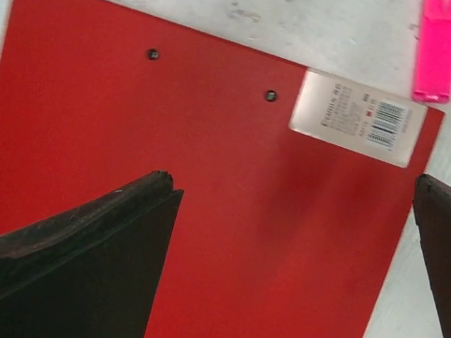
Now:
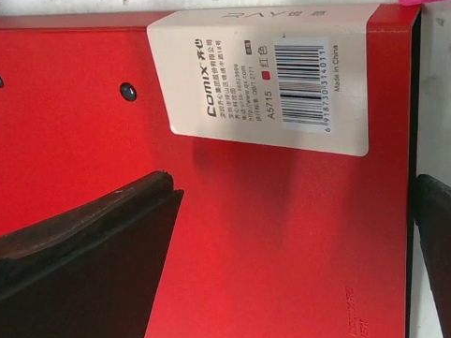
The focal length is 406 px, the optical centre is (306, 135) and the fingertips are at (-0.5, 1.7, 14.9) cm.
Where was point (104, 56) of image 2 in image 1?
[264, 71]
